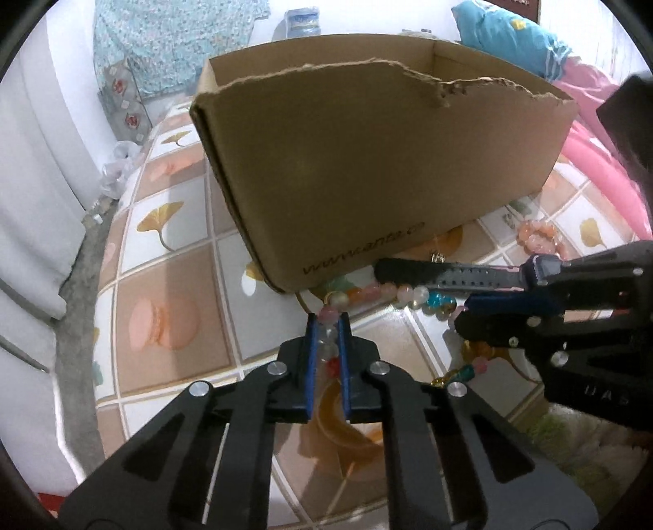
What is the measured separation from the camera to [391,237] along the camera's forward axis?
0.468 ft

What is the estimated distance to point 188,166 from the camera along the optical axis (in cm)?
24.3

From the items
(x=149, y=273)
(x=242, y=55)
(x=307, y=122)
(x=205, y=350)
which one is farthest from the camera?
(x=242, y=55)

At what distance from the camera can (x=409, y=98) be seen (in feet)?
0.237

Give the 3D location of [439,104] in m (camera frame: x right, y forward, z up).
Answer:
(0.043, 0.078, 0.061)

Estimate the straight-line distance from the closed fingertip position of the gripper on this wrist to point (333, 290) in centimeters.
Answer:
2.3

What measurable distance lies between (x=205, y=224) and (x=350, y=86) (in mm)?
162

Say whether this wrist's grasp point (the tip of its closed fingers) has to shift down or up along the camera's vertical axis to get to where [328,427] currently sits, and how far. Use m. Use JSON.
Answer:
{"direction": "down", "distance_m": 0.047}

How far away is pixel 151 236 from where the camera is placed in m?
0.182

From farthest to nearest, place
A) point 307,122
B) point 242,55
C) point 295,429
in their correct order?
point 242,55 > point 295,429 > point 307,122

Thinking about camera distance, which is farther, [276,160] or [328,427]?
[328,427]

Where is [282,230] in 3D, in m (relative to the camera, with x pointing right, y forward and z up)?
(-0.019, 0.105, 0.012)

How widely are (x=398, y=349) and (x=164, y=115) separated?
0.600m

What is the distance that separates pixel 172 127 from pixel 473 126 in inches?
17.80

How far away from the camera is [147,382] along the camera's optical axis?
11.2cm

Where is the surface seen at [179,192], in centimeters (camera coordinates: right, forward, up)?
(-15.0, 21.4, 6.8)

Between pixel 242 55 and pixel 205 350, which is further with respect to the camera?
pixel 242 55

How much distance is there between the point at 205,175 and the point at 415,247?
21.3cm

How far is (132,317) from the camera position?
0.137 metres

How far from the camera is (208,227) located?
0.597 ft

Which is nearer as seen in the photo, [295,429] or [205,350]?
[295,429]

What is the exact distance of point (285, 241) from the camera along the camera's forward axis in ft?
0.362

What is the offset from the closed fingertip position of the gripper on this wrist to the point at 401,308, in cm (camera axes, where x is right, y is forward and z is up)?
(4.2, 0.6, 0.7)

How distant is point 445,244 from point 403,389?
0.404 feet

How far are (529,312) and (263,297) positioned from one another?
0.144 m

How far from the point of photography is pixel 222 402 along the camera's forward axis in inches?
2.55

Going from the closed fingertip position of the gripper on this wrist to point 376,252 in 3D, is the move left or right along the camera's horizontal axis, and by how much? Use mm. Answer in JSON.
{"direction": "right", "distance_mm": 29}
